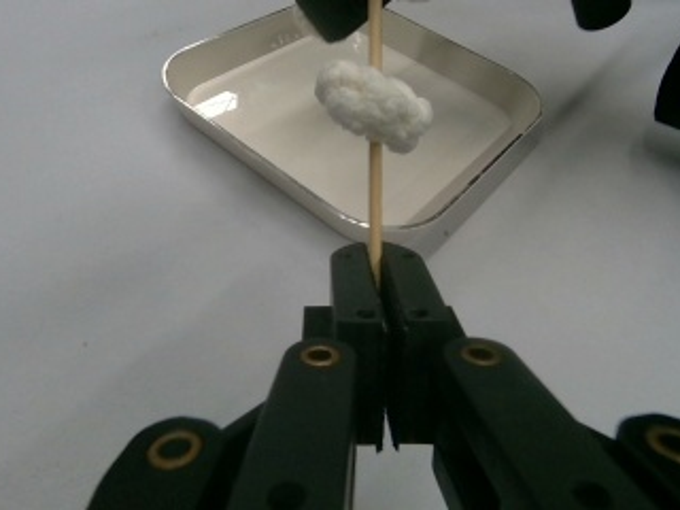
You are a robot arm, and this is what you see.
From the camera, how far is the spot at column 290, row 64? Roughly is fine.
The camera is 26 cm from the spot at column 290, row 64.

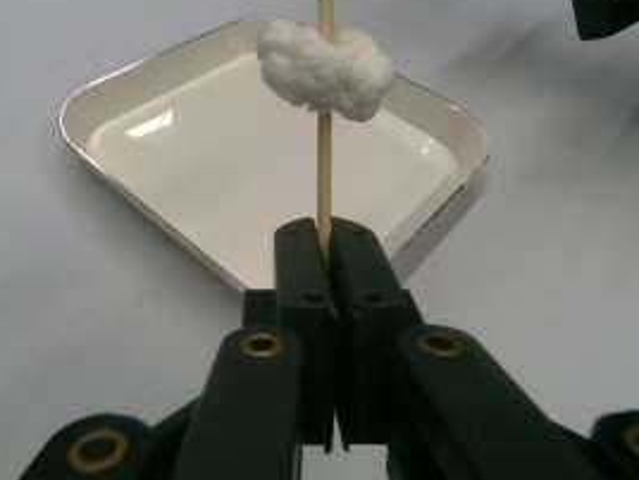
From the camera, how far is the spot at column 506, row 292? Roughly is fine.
The camera is 21 cm from the spot at column 506, row 292.

